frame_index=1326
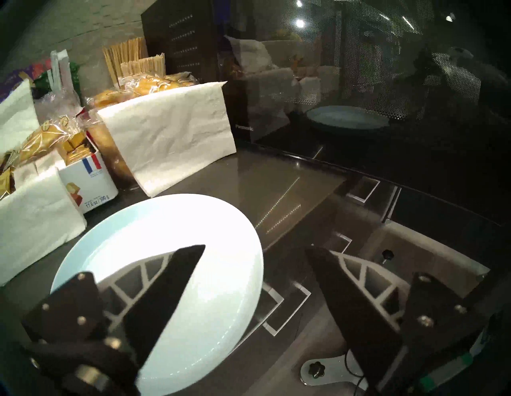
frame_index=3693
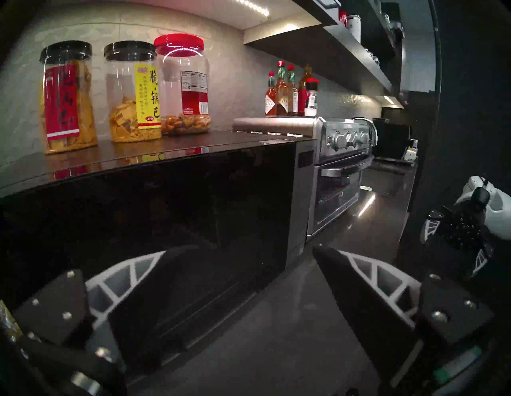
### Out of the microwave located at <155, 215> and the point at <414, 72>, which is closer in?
microwave located at <155, 215>

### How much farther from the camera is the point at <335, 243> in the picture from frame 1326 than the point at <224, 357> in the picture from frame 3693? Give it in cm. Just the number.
16.4

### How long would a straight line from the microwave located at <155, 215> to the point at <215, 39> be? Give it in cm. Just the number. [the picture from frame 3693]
65.3

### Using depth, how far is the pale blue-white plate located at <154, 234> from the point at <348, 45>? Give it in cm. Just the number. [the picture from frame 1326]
28.4

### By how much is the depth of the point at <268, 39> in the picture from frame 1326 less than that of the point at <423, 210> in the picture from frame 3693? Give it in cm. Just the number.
41.1

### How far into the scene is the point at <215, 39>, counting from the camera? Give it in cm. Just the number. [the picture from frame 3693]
56.4

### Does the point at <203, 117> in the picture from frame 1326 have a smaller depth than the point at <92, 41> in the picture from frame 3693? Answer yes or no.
yes

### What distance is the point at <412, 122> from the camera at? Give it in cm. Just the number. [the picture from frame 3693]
237.1

